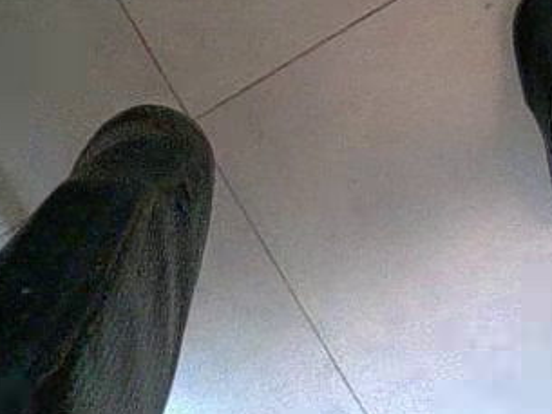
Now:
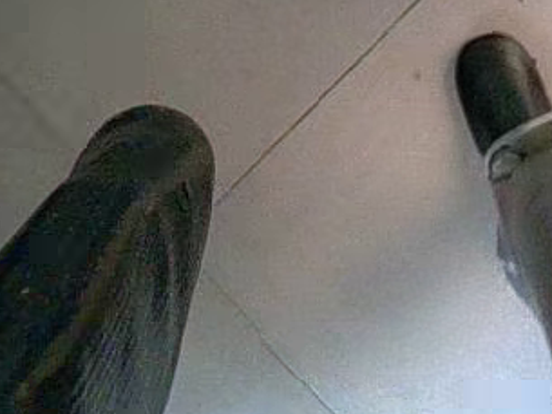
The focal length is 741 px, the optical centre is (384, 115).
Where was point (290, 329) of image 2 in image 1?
[289, 229]
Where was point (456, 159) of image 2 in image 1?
[501, 95]
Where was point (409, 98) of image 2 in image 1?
[473, 26]
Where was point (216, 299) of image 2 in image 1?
[222, 180]
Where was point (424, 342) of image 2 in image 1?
[420, 273]
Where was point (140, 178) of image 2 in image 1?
on the gripper
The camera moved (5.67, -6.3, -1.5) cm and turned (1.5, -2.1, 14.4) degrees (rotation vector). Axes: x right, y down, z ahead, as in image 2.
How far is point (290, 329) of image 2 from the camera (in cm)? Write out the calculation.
Match in image 1: (289, 229)
Lens distortion: small
Corrected for the turn = (289, 229) rotated by (-1.5, 2.1, -14.4) degrees = (350, 265)
Disparity in y = 265 - 329 = -64 px
Pixels from centre = 265 - 115 = 150 px
Depth = (focal length * move down - pixels from centre * move ahead) / disparity = (741 * (-6.3) - 150 * (-1.5)) / (-64) = (-4668.3 - (-225)) / (-64) = -4443.3 / (-64) = 69.4 cm
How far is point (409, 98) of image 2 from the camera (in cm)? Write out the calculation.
Match in image 1: (473, 26)
Lens distortion: small
Corrected for the turn = (473, 26) rotated by (-1.5, 2.1, -14.4) degrees = (477, 22)
Disparity in y = 22 - 98 = -76 px
Pixels from centre = 22 - 115 = -93 px
Depth = (focal length * move down - pixels from centre * move ahead) / disparity = (741 * (-6.3) - (-93) * (-1.5)) / (-76) = (-4668.3 - 139.5) / (-76) = -4807.8 / (-76) = 63.3 cm
